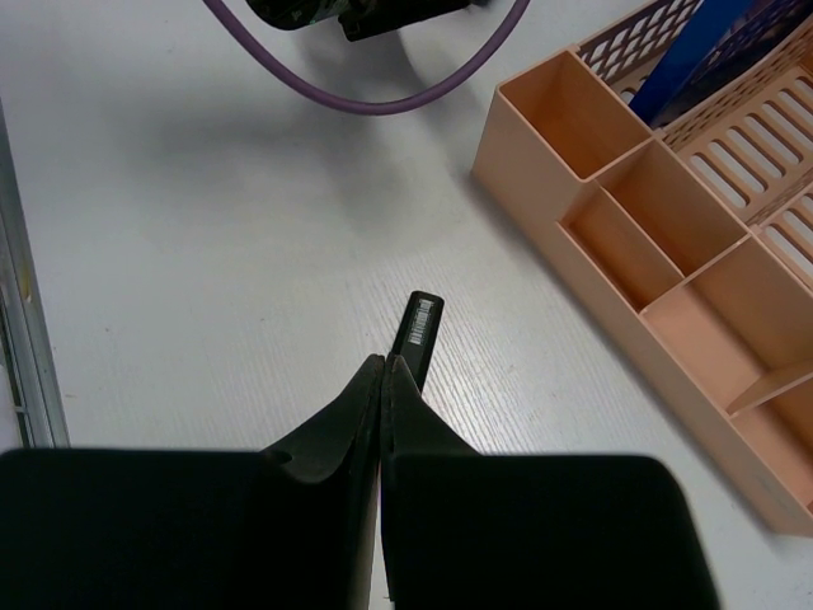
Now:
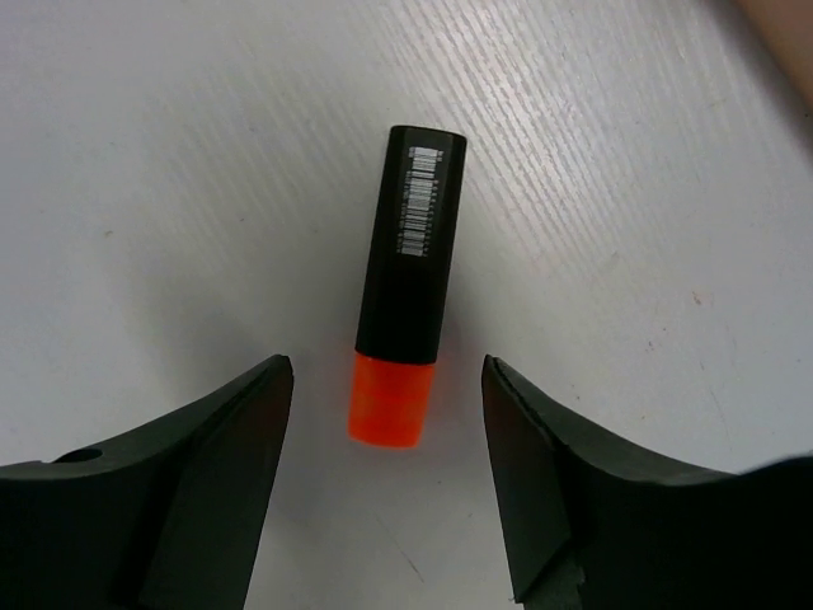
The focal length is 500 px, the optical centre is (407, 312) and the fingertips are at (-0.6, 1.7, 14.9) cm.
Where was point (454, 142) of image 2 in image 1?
[438, 301]
